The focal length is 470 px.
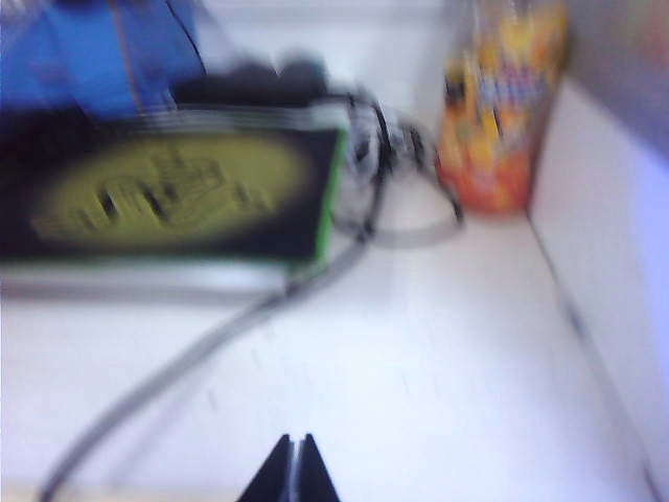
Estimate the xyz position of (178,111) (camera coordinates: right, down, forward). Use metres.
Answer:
(-0.177, -0.151, 0.520)

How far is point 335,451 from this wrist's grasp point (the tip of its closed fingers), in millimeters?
169

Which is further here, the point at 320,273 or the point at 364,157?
the point at 364,157

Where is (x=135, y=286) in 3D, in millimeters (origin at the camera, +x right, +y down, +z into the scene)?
(-145, 26, 338)

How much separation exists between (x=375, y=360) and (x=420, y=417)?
4.9 cm

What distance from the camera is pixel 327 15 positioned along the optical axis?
0.634 metres

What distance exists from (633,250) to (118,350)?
0.319 meters

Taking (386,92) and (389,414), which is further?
(386,92)

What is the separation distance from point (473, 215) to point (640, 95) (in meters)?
0.196

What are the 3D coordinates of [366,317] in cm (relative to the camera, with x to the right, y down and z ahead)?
(1.8, 4.8, 33.5)

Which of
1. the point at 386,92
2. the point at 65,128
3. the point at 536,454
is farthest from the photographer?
the point at 386,92

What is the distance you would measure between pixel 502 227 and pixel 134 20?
1.395 feet

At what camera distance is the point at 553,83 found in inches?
14.96

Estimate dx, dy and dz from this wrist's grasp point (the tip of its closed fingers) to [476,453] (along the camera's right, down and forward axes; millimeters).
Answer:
(79, 68, 151)

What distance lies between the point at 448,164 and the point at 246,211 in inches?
9.43

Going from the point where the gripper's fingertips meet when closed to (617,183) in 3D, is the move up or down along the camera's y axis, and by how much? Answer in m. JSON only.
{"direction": "up", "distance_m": 0.076}

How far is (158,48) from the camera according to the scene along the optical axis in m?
0.537

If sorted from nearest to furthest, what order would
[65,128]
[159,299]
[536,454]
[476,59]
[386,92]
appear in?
[536,454] → [159,299] → [476,59] → [65,128] → [386,92]

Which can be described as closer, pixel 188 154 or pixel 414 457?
pixel 414 457

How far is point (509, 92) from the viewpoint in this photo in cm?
37.8

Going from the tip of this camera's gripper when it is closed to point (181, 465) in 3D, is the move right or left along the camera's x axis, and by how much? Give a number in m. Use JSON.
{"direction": "left", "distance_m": 0.073}

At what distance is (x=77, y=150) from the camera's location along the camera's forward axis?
433mm

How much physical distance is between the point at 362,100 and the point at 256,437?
393 millimetres

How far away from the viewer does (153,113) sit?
0.510m

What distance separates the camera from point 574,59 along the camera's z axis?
1.173ft

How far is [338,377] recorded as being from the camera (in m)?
0.291

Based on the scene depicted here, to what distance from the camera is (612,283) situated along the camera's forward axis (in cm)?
28.5
